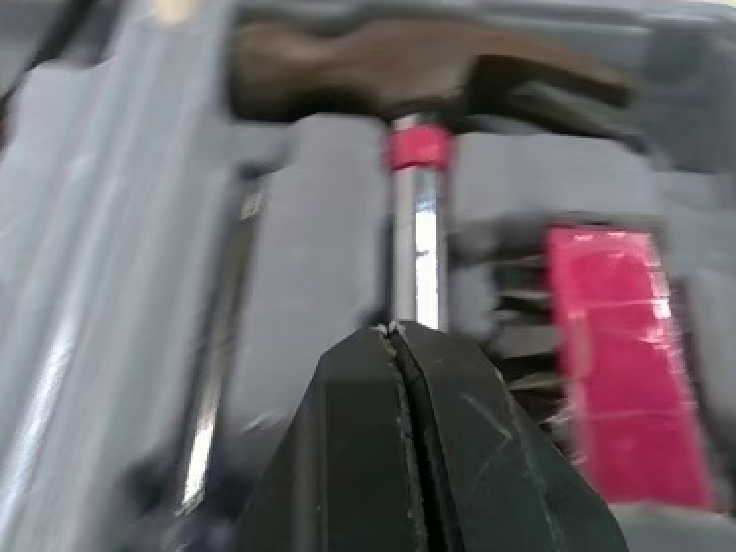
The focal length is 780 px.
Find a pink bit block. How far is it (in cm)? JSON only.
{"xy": [630, 359], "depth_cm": 10.8}
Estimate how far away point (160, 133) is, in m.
0.134
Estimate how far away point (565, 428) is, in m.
0.105
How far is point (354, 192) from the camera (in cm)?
13.0
